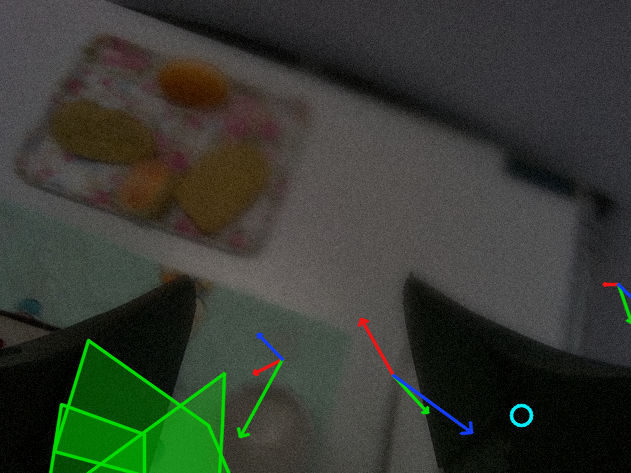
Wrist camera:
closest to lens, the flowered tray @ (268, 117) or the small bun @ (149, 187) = the small bun
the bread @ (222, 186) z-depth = 43.1 centimeters
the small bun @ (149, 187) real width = 5.0 centimeters
